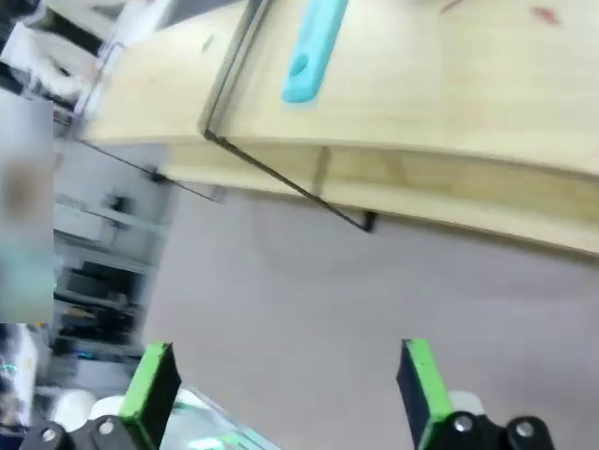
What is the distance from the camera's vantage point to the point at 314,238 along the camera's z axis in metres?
0.717

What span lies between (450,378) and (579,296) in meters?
0.220

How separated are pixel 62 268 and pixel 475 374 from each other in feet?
6.932

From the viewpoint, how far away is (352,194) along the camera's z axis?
0.502 metres

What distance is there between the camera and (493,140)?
22.9cm

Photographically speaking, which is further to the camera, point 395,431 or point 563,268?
point 395,431

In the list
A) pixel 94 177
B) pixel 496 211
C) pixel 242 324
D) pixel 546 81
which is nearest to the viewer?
pixel 546 81

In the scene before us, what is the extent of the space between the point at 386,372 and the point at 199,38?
56.3 centimetres

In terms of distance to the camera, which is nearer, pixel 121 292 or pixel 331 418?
pixel 331 418

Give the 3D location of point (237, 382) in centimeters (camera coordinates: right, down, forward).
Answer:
(-12.4, 31.8, 74.4)

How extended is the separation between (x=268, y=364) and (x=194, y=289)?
0.280 meters

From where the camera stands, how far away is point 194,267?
2.968 ft

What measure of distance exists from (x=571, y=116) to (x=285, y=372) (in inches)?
24.48

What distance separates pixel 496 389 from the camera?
0.467m

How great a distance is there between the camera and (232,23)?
452 millimetres

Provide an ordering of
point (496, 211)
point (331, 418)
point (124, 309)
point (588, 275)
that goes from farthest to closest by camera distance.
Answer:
point (124, 309) > point (331, 418) > point (588, 275) > point (496, 211)

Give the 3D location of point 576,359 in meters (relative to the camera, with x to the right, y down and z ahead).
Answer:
(0.371, 0.173, 0.410)

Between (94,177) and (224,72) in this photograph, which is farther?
(94,177)

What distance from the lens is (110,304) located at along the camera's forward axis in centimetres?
216.9

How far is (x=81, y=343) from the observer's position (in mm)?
2078

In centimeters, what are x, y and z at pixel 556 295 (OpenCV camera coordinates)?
(35.2, 9.1, 45.1)

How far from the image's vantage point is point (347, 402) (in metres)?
0.596

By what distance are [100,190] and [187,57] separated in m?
3.259
